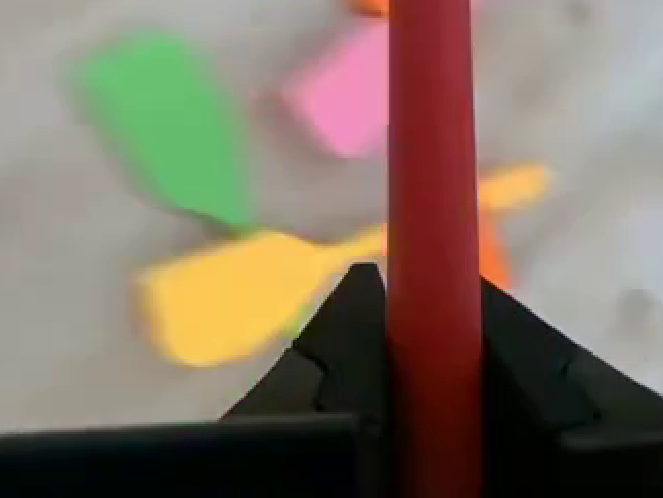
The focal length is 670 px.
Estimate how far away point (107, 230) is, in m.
0.20
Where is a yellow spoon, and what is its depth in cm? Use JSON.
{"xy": [228, 296], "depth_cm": 22.0}
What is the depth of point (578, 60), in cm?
35.0
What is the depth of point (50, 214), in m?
0.19
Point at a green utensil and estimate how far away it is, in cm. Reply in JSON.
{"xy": [154, 101], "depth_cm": 21.2}
